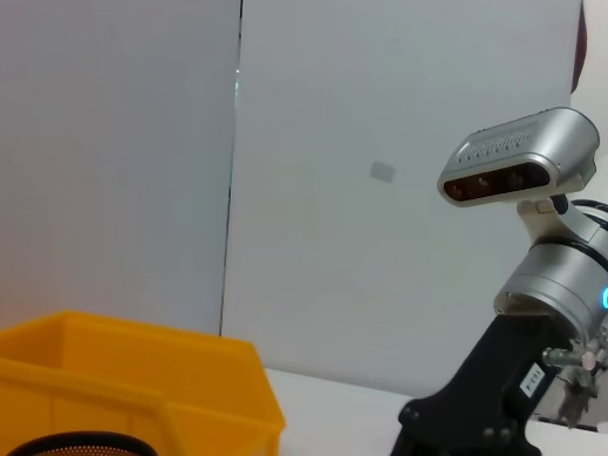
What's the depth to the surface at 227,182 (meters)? 0.930 m
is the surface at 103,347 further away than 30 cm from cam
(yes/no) yes
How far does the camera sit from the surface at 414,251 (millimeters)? 861 mm
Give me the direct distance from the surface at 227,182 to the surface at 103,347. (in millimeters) 358 mm
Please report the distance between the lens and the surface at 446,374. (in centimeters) 85.4 cm
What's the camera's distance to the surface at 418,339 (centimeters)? 86.4 cm
